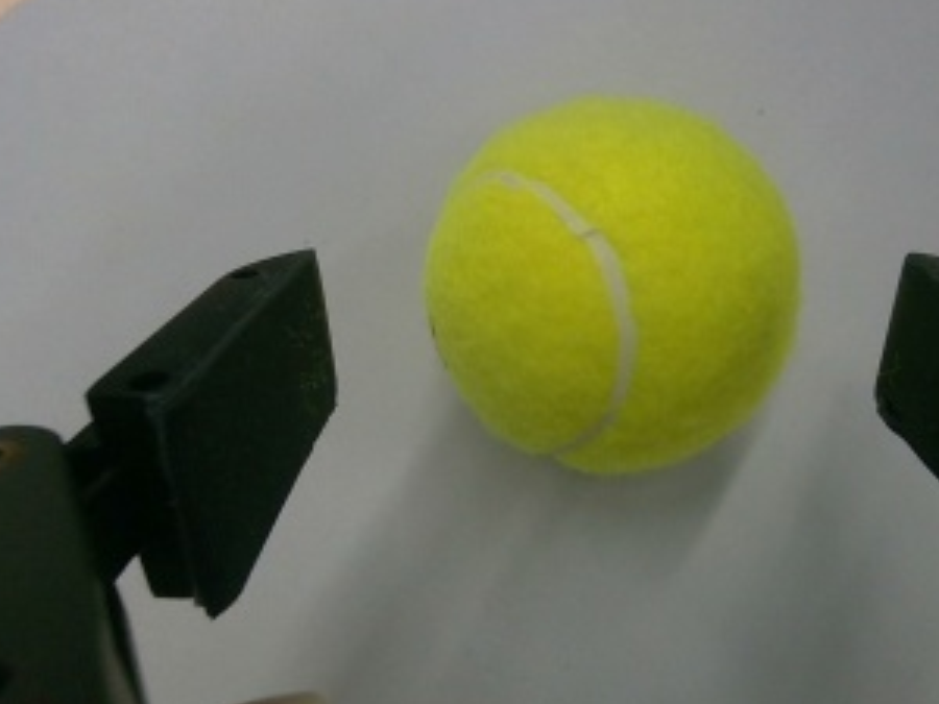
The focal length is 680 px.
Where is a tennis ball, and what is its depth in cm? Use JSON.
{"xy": [611, 261], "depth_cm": 9.6}
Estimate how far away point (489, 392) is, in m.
0.110
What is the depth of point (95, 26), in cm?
18.5
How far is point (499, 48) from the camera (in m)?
0.184
